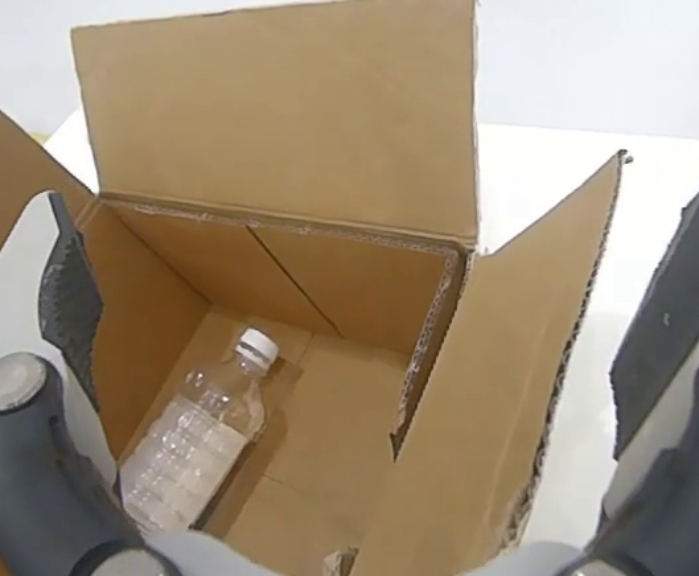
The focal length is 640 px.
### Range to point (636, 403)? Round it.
about 0.09 metres

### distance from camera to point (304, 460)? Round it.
about 0.47 metres

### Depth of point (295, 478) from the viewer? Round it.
about 0.46 metres

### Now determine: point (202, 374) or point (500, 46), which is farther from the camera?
point (500, 46)

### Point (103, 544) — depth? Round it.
about 0.07 metres

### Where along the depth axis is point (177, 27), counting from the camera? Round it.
about 0.36 metres

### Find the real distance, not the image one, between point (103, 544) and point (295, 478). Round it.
about 0.41 metres

